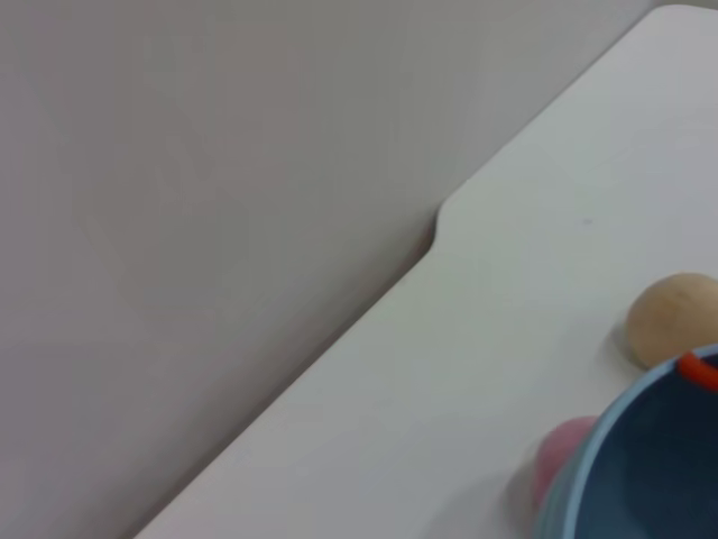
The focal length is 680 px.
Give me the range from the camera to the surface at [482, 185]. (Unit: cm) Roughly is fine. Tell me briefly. Estimated at 53 cm.
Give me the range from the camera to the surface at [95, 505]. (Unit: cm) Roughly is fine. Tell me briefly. Estimated at 37 cm.
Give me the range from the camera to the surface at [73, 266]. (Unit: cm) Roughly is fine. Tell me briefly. Estimated at 30 cm.
